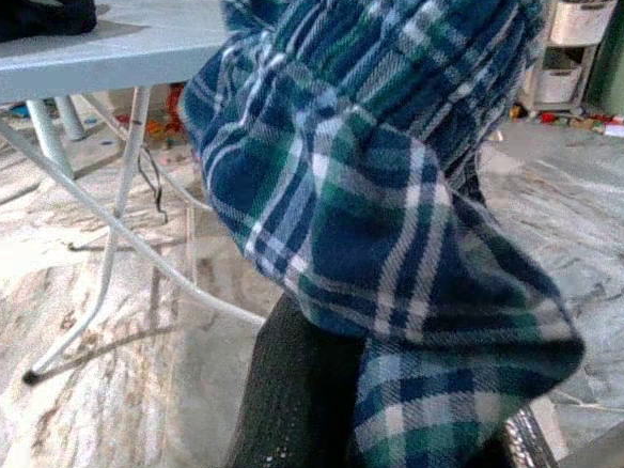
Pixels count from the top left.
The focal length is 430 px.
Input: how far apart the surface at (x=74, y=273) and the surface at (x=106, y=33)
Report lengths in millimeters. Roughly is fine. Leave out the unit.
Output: 828
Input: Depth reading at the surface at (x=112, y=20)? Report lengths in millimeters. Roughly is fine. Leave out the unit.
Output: 730
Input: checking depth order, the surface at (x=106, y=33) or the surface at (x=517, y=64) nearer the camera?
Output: surface at (x=517, y=64)
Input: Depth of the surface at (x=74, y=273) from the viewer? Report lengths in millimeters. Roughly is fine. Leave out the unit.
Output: 1269
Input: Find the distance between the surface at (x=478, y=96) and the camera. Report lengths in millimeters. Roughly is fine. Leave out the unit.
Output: 66
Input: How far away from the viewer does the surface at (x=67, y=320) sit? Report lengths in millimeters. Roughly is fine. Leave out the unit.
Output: 1141
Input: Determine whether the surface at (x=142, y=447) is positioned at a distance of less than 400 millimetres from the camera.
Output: no
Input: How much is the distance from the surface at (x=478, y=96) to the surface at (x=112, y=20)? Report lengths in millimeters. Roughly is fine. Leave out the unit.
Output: 831
